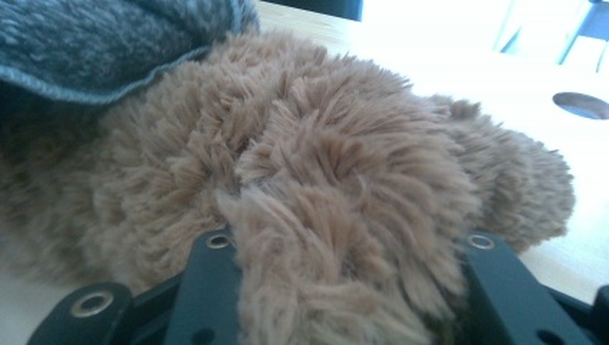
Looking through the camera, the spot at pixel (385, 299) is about 0.07 metres away.
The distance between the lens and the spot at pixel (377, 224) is 0.07 metres.
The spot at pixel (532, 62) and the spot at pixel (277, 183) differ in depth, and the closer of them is the spot at pixel (277, 183).
